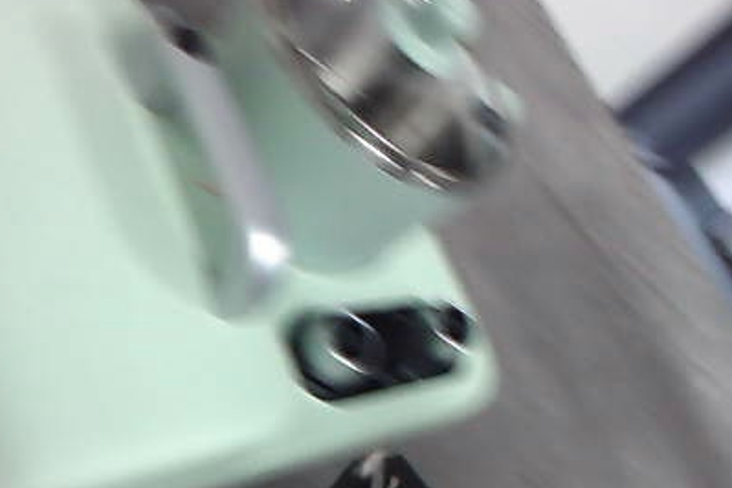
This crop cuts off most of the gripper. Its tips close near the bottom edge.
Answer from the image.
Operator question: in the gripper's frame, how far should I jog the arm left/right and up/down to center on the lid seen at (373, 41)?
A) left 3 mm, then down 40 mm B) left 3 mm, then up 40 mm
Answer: B)
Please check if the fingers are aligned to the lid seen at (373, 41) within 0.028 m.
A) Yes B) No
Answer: B)
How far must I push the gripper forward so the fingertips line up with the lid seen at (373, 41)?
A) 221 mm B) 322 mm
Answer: B)
